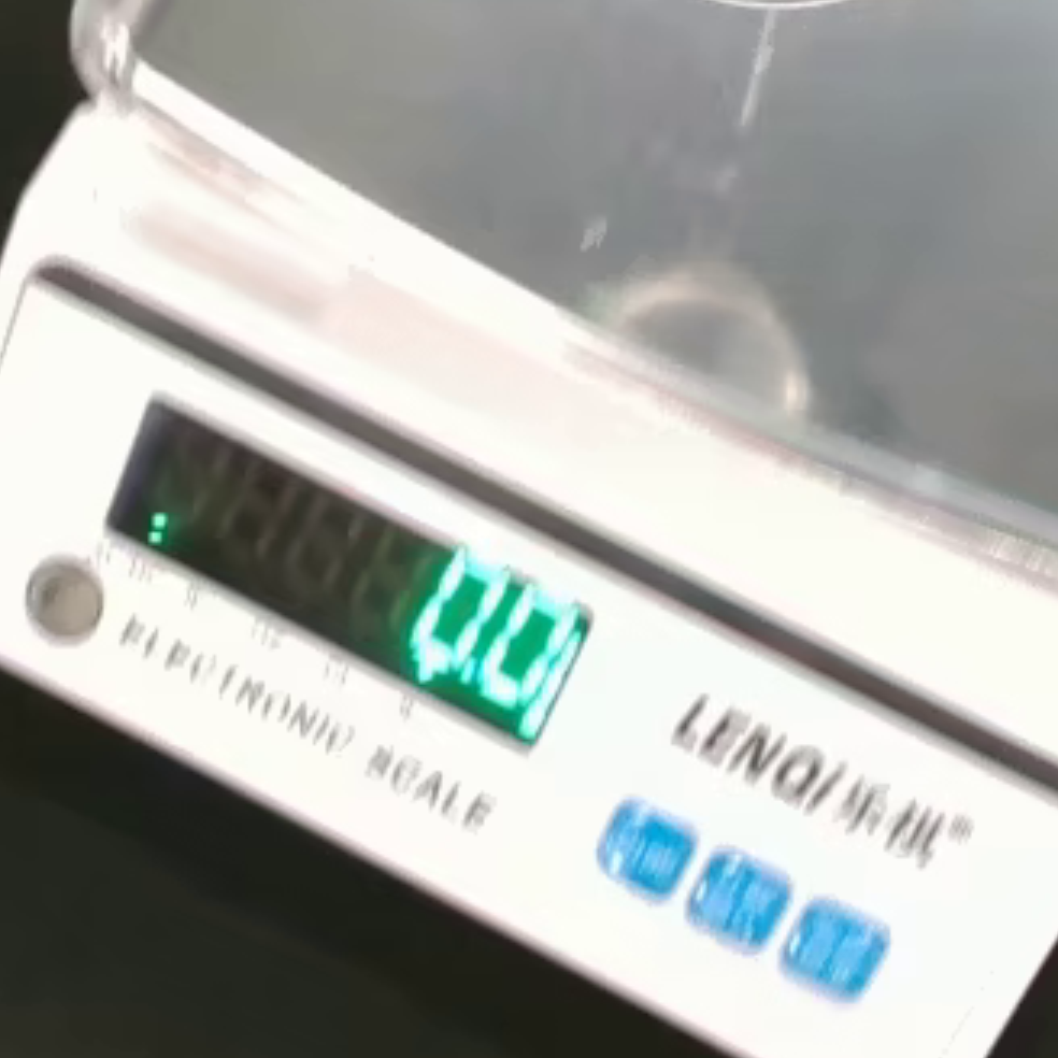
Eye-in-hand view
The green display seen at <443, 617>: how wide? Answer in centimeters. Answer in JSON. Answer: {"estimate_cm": 2.2}
